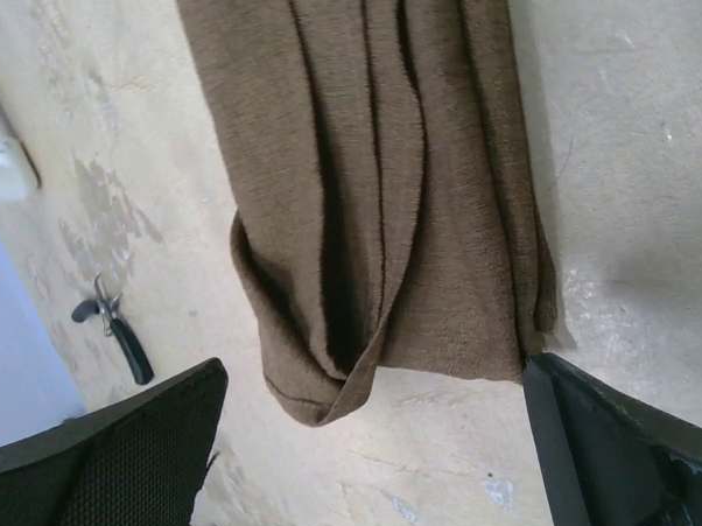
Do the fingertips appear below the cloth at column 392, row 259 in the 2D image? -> Yes.
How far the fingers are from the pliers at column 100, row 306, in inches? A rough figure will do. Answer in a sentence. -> The pliers at column 100, row 306 sits 14 inches from the gripper's fingertips.
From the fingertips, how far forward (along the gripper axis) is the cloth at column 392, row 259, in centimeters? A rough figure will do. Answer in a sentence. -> In the pointing direction, the distance still to close between the jaws and the cloth at column 392, row 259 is 6 centimeters.
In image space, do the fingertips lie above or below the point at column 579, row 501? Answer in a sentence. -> The fingertips appear above the point at column 579, row 501 in the image.
